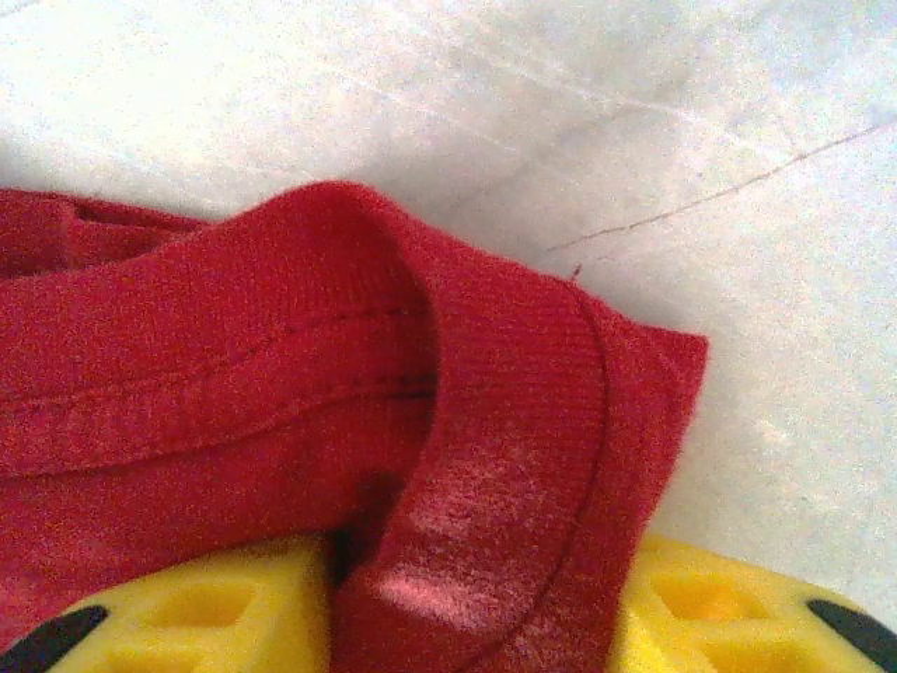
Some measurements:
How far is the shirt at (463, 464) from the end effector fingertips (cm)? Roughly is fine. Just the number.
4
